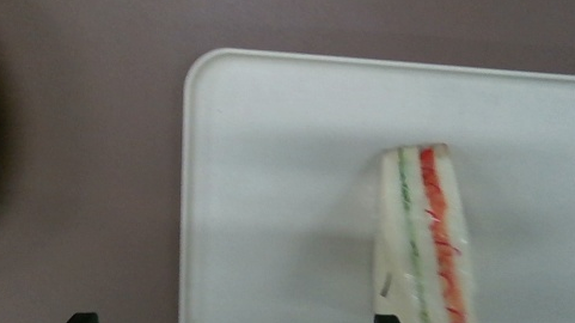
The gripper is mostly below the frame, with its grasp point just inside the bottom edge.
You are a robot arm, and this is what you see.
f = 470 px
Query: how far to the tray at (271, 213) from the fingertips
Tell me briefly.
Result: roughly 0.215 metres
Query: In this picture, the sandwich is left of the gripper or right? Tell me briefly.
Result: It's right for the sandwich.
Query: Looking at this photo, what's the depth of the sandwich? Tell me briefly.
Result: Roughly 0.303 metres.
